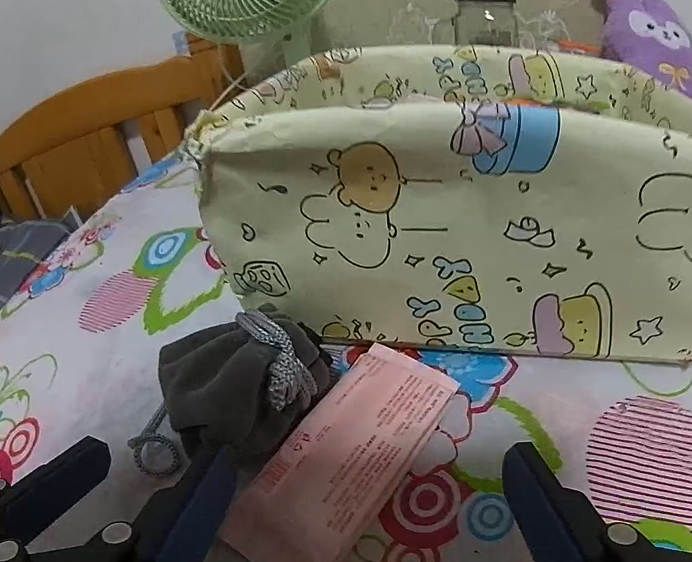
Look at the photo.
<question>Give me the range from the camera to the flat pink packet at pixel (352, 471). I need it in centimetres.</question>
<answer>I'd estimate 12.1 cm.</answer>
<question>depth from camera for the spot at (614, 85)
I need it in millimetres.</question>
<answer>194 mm.</answer>
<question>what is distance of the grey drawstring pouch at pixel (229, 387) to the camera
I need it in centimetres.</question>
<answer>Depth: 12.2 cm.</answer>
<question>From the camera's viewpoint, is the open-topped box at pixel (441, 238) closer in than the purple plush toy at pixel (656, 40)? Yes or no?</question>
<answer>yes</answer>
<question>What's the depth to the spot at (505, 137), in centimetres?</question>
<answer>The depth is 10.0 cm.</answer>
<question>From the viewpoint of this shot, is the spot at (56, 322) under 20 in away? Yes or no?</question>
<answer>yes</answer>
